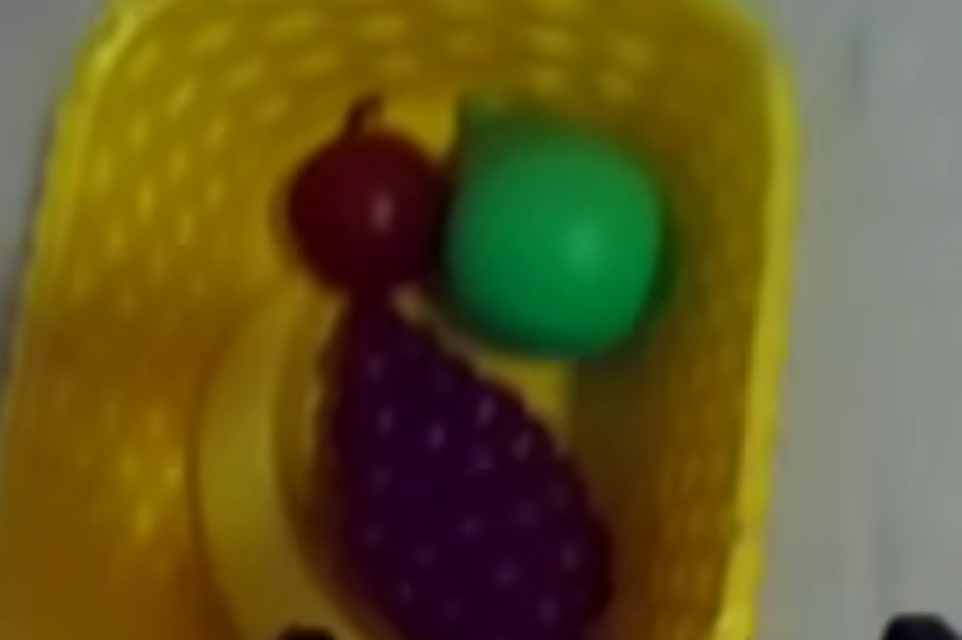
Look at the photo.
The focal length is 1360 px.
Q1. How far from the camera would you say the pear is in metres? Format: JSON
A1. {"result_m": 0.380}

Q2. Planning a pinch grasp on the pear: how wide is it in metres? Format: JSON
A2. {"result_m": 0.066}

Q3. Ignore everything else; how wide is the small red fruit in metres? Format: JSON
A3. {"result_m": 0.050}

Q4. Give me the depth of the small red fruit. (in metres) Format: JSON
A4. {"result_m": 0.395}

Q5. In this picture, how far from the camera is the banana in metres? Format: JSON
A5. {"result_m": 0.399}

